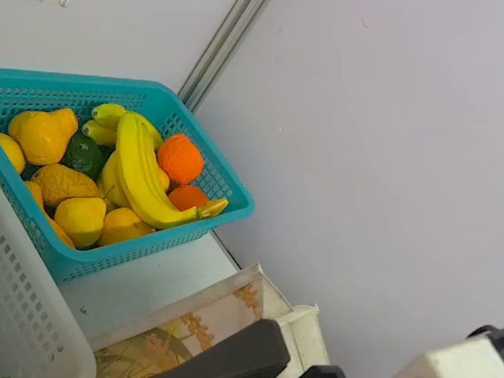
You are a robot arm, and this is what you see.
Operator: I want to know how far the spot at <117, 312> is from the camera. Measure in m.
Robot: 0.606 meters
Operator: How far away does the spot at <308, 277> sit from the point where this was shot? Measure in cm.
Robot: 80.2 centimeters
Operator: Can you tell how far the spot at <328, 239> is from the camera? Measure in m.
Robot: 0.773 meters
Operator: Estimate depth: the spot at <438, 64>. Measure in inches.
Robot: 25.8 inches
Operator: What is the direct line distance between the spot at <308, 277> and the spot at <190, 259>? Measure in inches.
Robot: 7.9 inches
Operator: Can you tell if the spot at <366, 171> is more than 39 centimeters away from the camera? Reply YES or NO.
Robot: YES
